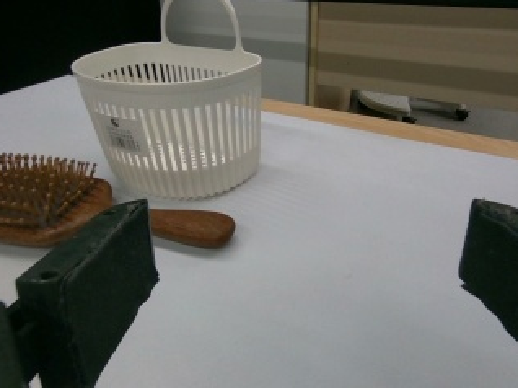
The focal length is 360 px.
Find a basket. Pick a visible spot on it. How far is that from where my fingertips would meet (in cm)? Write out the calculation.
Where the fingertips would meet: pixel (302, 212), depth ≈ 11.2 cm
Basket: pixel (176, 119), depth ≈ 26.0 cm
Ahead = object depth - fingertip depth = 26.0 - 11.2 = 14.8 cm
Right of the fingertips ≈ -8.1 cm
Down from the fingertips ≈ -5.9 cm
Total distance = sqrt(ahead^2 + right^2 + down^2) = sqrt(14.8^2 + (-8.1)^2 + (-5.9)^2) = 17.9 cm
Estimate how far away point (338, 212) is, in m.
0.283
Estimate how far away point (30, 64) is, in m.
0.934
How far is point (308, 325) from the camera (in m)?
0.197
